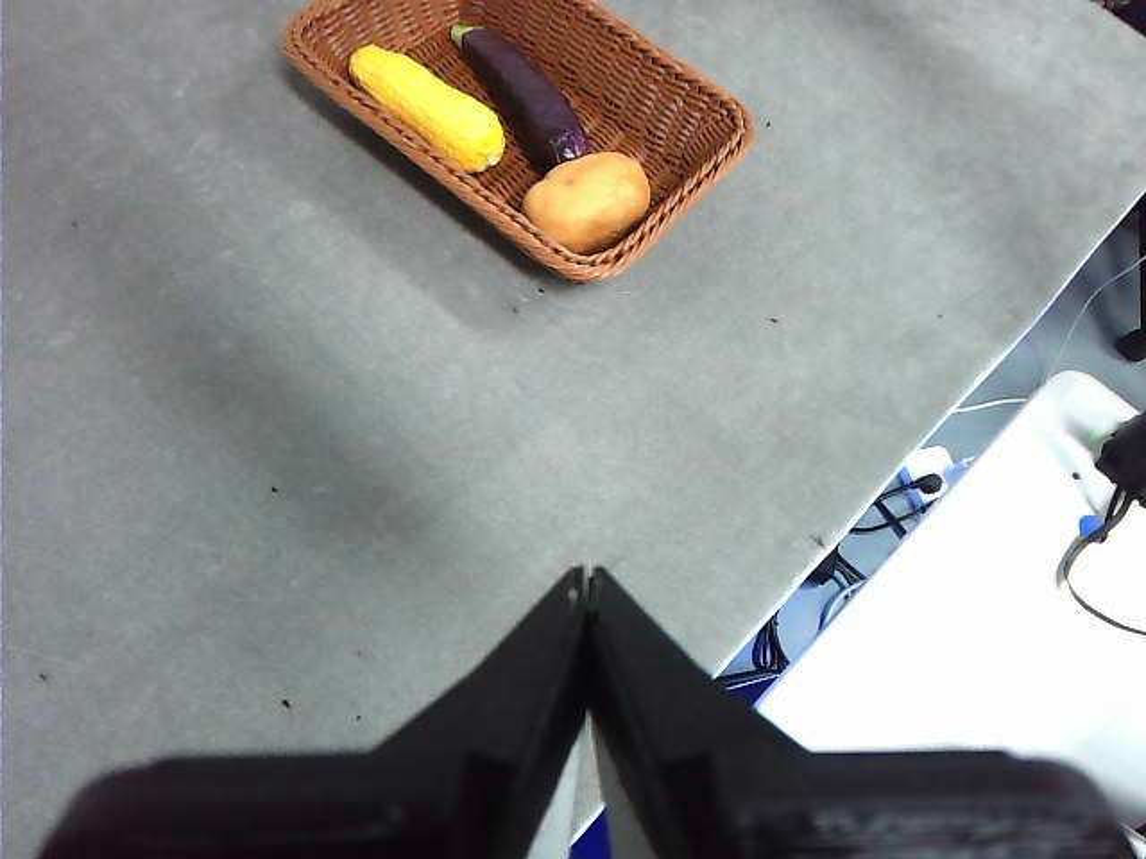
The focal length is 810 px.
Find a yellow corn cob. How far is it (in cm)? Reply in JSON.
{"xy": [455, 124], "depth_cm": 54.7}
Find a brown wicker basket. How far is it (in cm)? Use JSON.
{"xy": [641, 106], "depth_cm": 61.3}
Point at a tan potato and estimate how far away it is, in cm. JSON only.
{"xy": [591, 197], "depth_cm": 55.1}
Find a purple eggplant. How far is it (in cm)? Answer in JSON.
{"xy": [539, 115], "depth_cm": 58.8}
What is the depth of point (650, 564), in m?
0.483
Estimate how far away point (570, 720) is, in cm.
10.9
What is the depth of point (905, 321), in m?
0.585
